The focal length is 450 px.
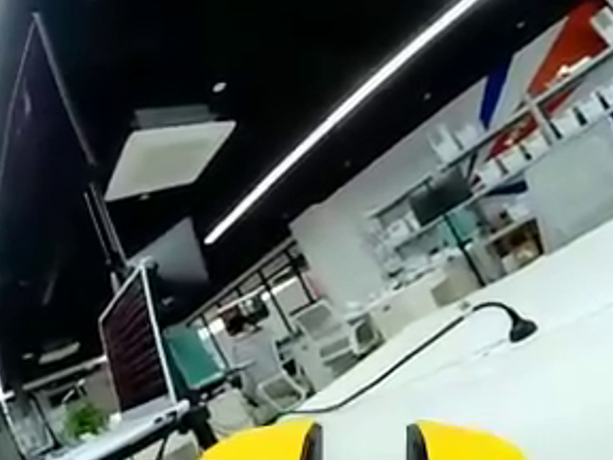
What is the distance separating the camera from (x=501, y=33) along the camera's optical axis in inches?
169.81

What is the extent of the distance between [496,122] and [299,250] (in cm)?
284.6

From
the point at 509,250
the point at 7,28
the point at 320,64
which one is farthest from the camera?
the point at 509,250

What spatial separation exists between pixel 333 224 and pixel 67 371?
12.716 ft

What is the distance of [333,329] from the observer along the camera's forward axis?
12.961 feet

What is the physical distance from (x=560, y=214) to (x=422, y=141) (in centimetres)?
412.2

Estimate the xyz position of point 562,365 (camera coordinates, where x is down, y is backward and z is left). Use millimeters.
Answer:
(123, -337, -223)

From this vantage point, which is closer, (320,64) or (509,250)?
(320,64)

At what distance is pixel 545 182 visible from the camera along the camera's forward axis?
1451 millimetres

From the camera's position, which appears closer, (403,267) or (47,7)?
(47,7)

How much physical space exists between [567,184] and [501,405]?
51.12 inches

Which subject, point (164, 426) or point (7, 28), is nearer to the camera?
point (164, 426)

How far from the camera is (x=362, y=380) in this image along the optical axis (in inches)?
32.63

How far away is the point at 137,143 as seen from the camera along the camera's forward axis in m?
3.023

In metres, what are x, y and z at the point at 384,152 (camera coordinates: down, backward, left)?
(-0.995, -5.612, -0.982)

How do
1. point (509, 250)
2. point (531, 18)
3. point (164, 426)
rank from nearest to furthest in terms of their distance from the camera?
point (164, 426), point (531, 18), point (509, 250)

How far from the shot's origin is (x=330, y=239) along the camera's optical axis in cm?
550.3

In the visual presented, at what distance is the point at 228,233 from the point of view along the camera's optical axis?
5418 millimetres

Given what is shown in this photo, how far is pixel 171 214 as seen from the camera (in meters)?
4.851

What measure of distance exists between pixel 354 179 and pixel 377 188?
31.7 centimetres

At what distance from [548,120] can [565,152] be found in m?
3.572

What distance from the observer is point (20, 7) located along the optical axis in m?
1.863

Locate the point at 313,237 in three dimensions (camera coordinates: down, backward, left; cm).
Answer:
(9.2, -555.4, -9.0)
